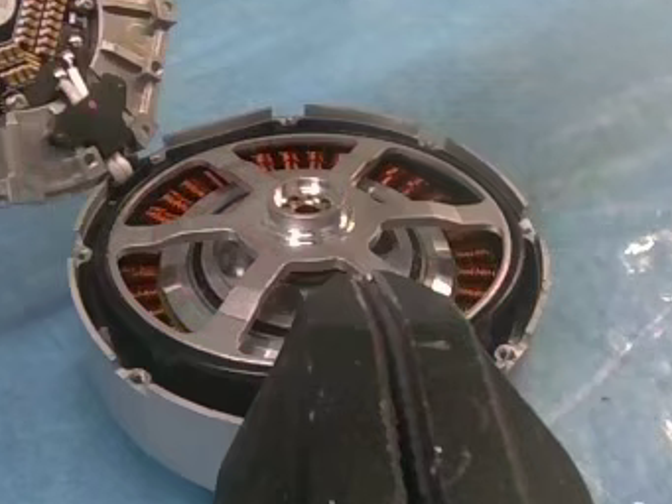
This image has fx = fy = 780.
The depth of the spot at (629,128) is 0.252 meters.
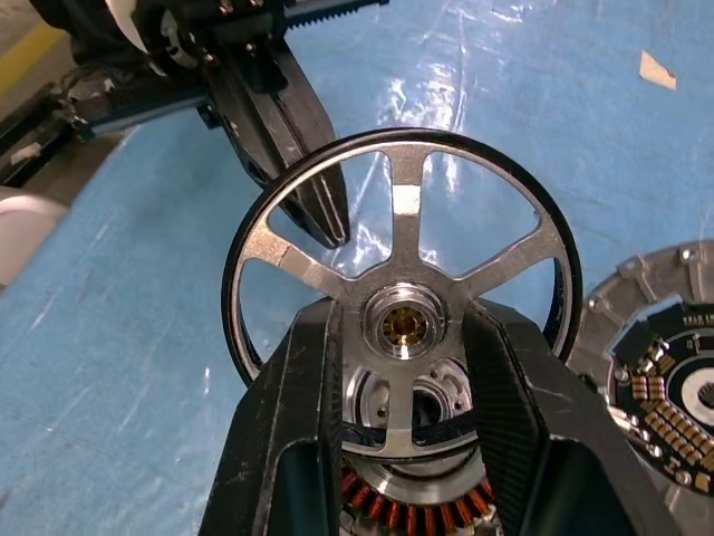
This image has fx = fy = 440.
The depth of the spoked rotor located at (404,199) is 0.088 meters.
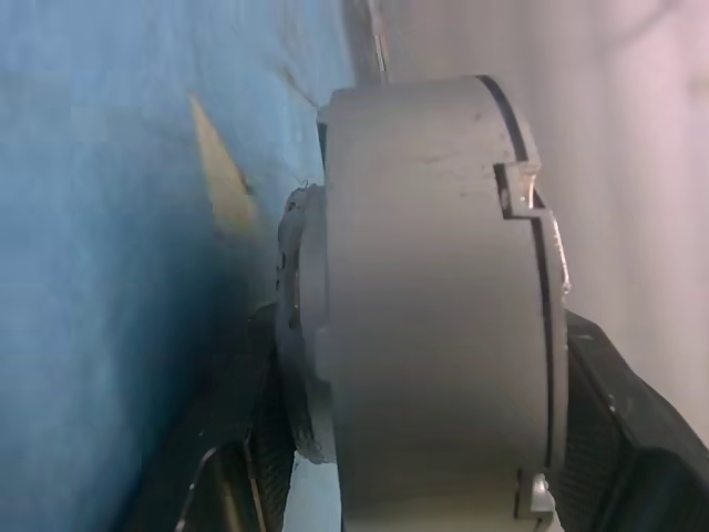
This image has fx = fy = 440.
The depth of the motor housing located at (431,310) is 0.057 meters.
